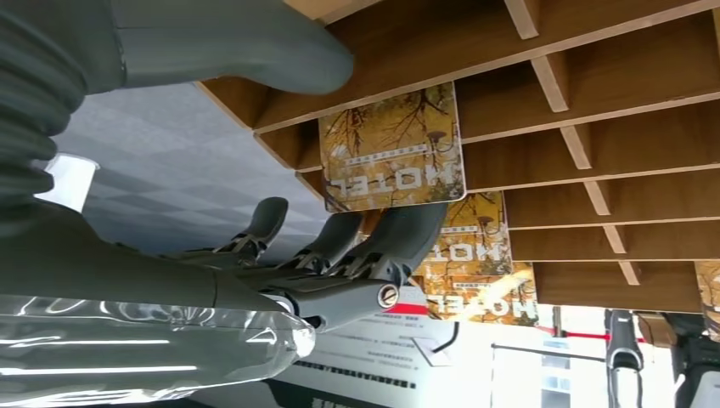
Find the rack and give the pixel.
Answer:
[593, 86]

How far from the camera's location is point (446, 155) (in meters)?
0.16

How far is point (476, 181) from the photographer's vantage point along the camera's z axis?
0.18 metres

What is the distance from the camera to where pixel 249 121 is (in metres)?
0.17
